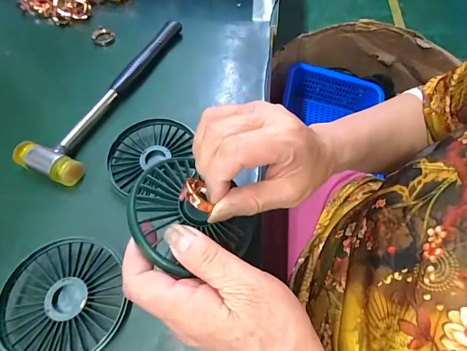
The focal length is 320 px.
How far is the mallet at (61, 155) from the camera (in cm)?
35.6
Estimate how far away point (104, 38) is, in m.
0.410
